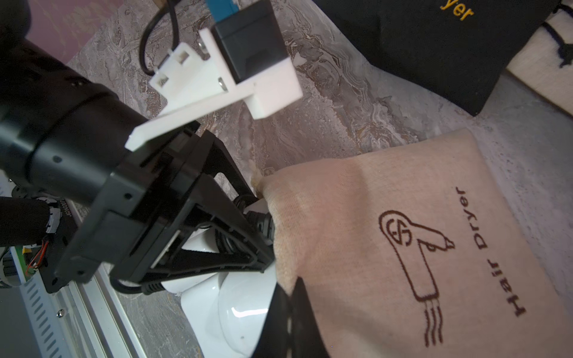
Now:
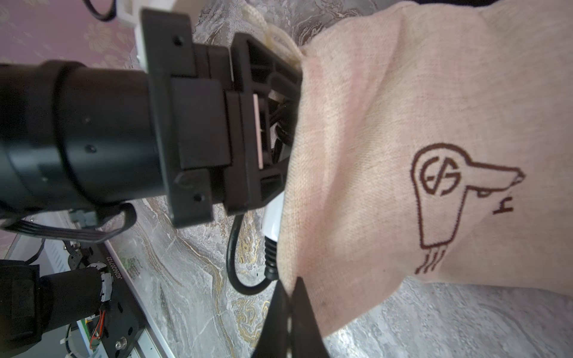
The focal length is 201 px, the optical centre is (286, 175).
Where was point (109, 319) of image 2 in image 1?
[51, 251]
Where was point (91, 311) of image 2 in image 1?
[32, 239]
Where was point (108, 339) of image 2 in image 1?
[47, 268]
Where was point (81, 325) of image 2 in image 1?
[18, 252]
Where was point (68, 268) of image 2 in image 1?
[10, 197]
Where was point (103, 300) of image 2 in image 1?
[48, 231]
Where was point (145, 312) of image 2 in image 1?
hidden
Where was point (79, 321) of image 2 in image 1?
[16, 248]
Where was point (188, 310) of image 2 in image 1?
hidden
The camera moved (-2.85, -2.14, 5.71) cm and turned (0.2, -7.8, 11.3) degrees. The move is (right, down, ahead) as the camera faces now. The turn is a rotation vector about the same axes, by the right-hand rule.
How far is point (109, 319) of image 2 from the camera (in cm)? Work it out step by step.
In image 1: (51, 251)
Lens distortion: small, but non-square pixels can throw off triangulation
Depth ≈ 28.2 cm
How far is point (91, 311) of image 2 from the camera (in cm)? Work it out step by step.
In image 1: (32, 239)
Lens distortion: small, but non-square pixels can throw off triangulation
Depth ≈ 27.8 cm
